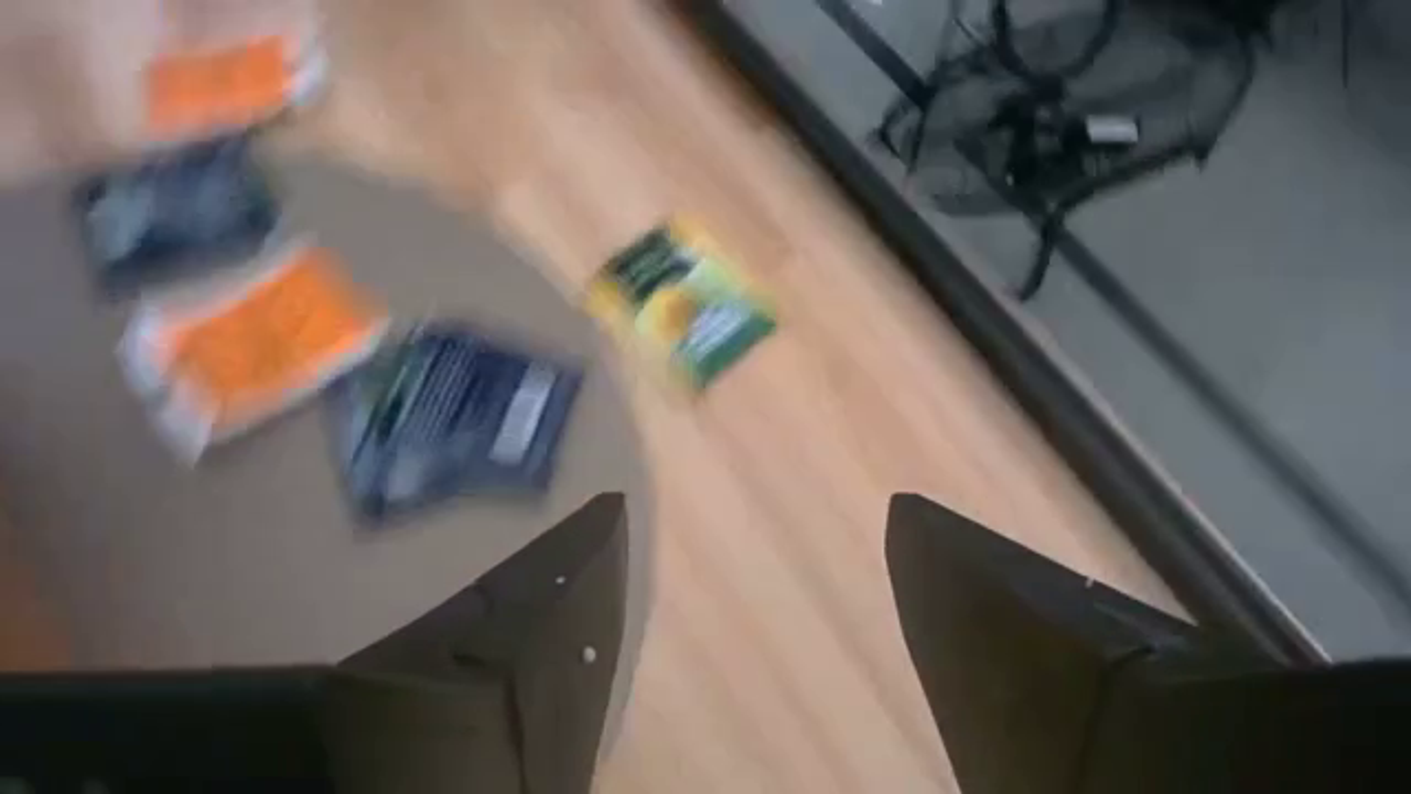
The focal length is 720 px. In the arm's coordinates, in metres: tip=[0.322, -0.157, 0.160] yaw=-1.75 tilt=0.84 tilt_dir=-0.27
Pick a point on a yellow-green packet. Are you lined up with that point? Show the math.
Yellow-green packet: pixel (677, 298)
Where the gripper would land if lowered vertically: (675, 667)
Offset right in the image ≈ -0.003 m
Offset up in the image ≈ 0.158 m
Image right, in the arm's axes = (cos(yaw), sin(yaw)) = (cos(-1.75), sin(-1.75)) = (-0.178, -0.984)
Image up, in the arm's axes = (-sin(yaw), cos(yaw)) = (0.984, -0.178)
Move = offset right · image right + offset up · image up = -0.003 · (-0.178, -0.984) + 0.158 · (0.984, -0.178) = (0.156, -0.025) m
New position = tip + move = (0.322, -0.157) + (0.156, -0.025) = (0.478, -0.182) m
Length of the move = √(0.156² + (-0.025)²) = 0.158 m
Lined up (within 0.02 m)? 0.158 ≥ 0.02, so no
